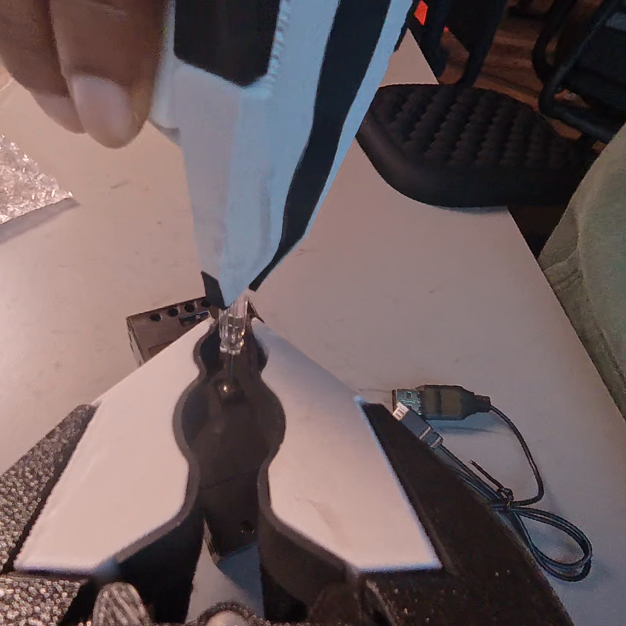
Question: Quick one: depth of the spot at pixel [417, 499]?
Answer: Looks like 8 centimetres.

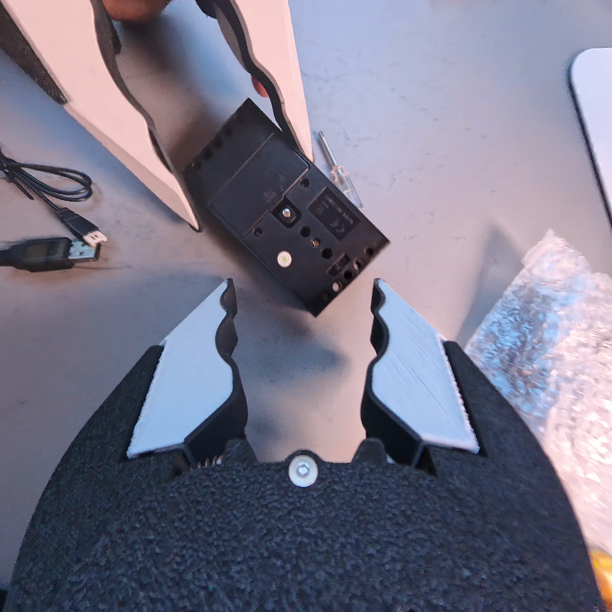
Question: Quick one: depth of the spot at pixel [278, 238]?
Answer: Looks like 14 centimetres.

